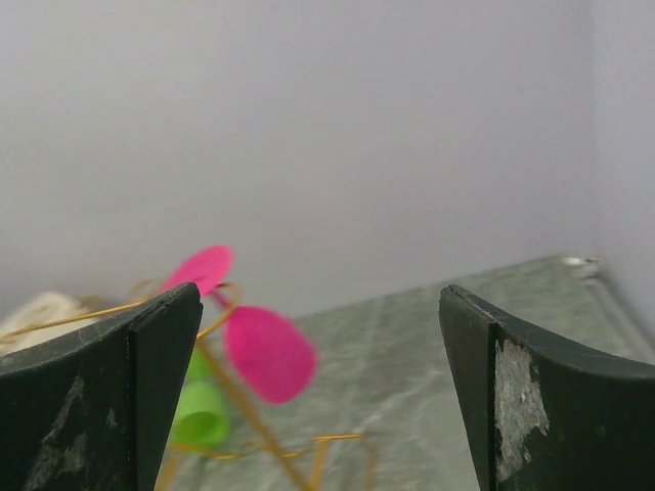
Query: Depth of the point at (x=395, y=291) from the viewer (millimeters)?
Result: 764 millimeters
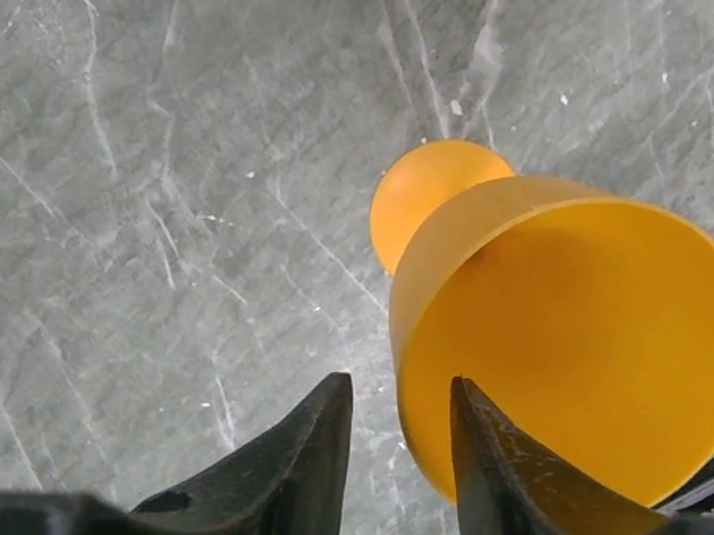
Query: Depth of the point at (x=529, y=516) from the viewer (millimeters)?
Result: 66 millimeters
